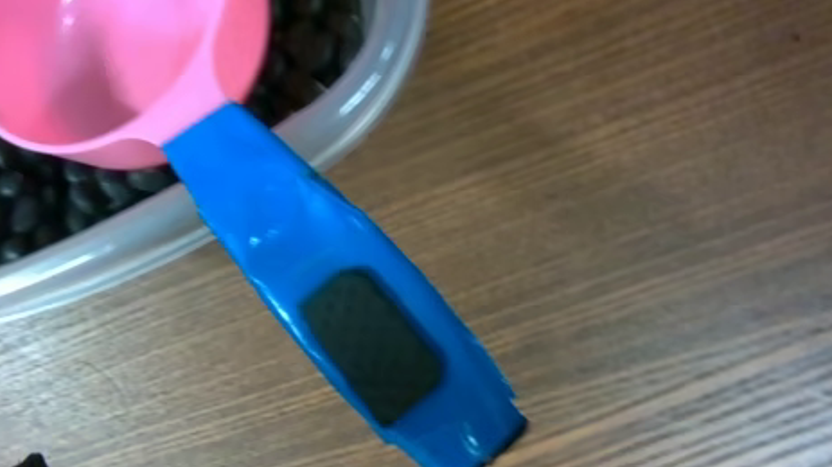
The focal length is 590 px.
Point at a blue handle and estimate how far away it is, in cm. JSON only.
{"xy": [358, 304], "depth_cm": 10.0}
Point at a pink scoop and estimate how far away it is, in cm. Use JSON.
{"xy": [106, 49], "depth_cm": 15.0}
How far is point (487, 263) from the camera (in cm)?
18.8
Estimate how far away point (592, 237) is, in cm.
18.4
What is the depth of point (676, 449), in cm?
18.6
